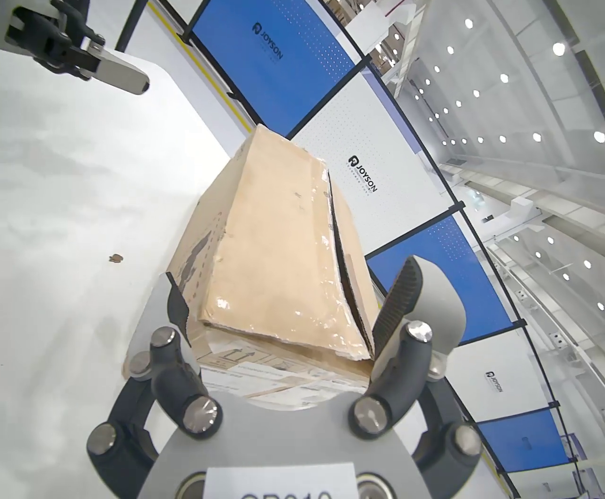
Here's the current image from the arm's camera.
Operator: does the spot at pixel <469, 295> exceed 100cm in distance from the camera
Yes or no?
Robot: Yes.
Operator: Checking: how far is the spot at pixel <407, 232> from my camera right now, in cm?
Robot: 233cm.
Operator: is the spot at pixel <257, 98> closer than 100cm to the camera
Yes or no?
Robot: No.
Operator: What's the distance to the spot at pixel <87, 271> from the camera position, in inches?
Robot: 10in.
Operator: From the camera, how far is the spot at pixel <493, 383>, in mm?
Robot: 2597mm.
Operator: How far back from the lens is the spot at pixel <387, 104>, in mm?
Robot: 1912mm.
